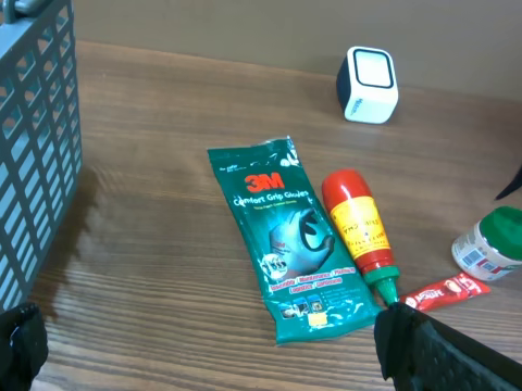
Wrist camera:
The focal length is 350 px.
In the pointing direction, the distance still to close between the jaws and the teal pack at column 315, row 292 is 0.239 m.
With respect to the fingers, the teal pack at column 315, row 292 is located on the right.
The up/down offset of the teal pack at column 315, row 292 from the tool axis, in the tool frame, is 0.201 m down.
